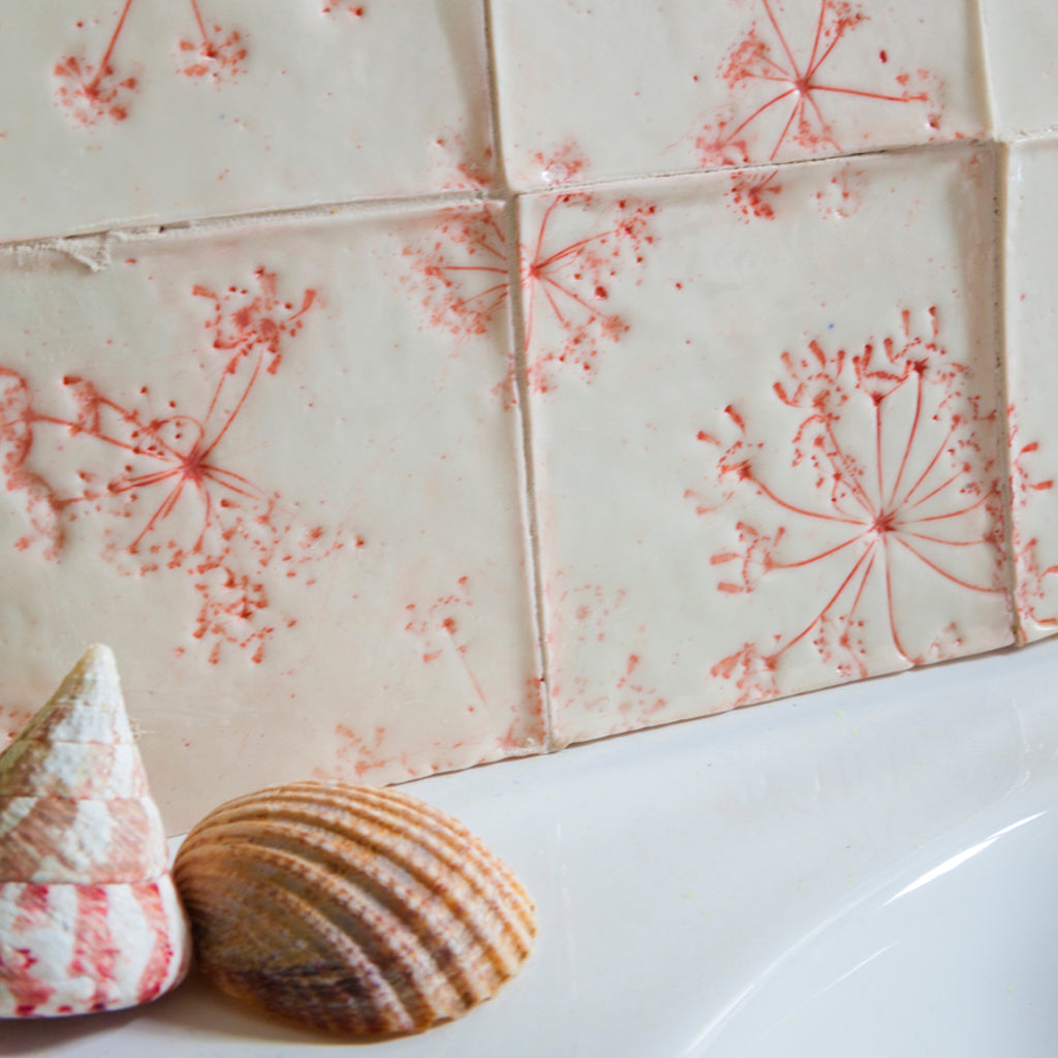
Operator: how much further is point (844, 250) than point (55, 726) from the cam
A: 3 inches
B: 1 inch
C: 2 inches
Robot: A
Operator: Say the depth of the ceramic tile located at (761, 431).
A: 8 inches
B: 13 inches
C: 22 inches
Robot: B
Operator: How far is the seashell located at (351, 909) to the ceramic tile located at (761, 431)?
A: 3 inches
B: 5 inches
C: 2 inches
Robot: B
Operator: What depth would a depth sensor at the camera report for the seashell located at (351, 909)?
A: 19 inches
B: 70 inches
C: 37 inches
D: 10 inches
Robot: D
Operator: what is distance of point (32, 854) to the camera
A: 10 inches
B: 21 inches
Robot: A
